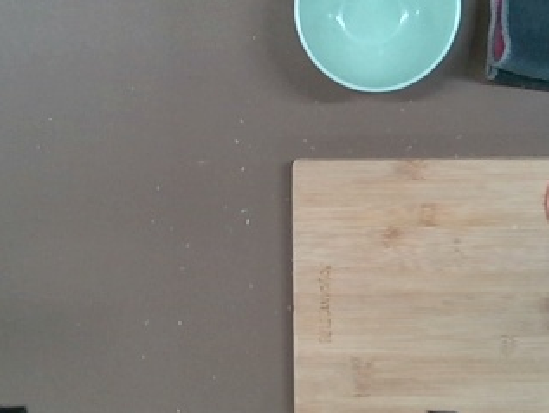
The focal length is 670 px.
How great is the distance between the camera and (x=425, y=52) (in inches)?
19.54

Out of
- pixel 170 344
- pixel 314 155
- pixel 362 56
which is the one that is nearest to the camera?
pixel 362 56

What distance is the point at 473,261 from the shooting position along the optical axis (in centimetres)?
55.3

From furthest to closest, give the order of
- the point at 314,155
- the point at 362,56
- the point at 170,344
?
the point at 170,344 → the point at 314,155 → the point at 362,56

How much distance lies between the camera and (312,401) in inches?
22.98

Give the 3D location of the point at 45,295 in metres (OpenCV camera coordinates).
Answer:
(-0.202, 0.079, 0.594)

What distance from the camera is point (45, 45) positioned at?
1.814ft

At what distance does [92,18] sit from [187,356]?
0.987 feet

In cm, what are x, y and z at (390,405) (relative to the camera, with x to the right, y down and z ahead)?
(10.0, 17.0, 58.1)

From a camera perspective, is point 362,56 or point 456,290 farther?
point 456,290

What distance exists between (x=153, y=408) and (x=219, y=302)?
0.387 feet

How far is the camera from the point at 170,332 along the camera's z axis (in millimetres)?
595

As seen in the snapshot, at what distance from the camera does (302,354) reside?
57.6 centimetres

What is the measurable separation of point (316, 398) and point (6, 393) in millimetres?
281

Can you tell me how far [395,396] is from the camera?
57.9cm

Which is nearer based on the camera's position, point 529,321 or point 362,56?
point 362,56

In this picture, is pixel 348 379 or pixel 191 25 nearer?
pixel 191 25

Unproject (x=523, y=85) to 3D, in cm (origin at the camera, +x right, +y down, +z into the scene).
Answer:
(20.2, -9.7, 53.6)

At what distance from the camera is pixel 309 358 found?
576 millimetres

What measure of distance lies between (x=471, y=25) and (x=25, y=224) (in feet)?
1.350

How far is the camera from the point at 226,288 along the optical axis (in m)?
0.584

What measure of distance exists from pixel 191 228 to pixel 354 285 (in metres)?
0.146

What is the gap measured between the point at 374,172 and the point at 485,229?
102mm
